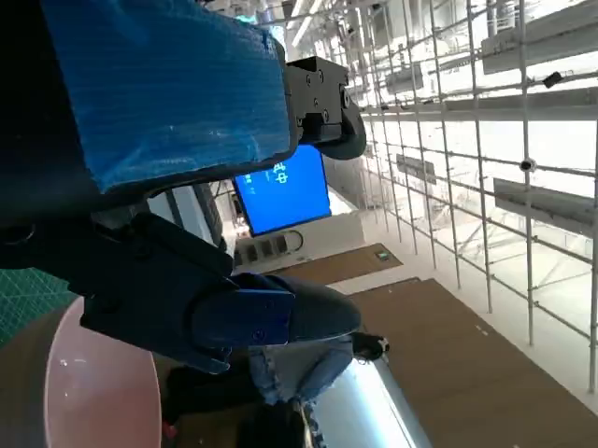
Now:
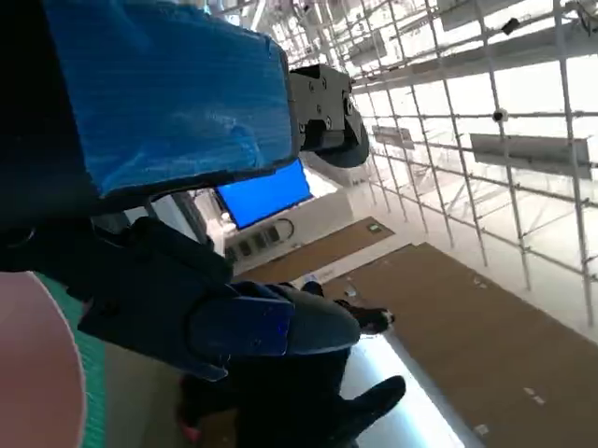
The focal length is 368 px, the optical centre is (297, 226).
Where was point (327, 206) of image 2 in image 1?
[339, 226]
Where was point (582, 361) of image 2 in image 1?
[578, 430]
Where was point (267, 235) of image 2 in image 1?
[275, 244]
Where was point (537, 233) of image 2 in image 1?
[548, 289]
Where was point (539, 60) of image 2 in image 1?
[577, 117]
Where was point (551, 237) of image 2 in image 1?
[562, 295]
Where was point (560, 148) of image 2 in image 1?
[584, 208]
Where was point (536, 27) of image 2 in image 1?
[579, 84]
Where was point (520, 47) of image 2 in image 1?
[559, 101]
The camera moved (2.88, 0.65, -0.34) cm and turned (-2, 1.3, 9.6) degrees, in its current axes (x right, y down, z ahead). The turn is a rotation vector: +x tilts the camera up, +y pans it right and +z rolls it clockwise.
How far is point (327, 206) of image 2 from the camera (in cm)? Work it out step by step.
Same point in image 1: (339, 226)
Lens distortion: small
Corrected for the turn = (339, 226) rotated by (2, -1.3, -9.6) degrees = (329, 207)
Disparity in x = 329 - 327 = 2 px, too small to triangulate
Depth ≈ 494.2 cm
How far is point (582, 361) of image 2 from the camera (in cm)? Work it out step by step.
Same point in image 1: (578, 430)
Lens distortion: small
Corrected for the turn = (578, 430) rotated by (2, -1.3, -9.6) degrees = (588, 363)
Disparity in x = 588 - 582 = 6 px, too small to triangulate
Depth ≈ 208.2 cm
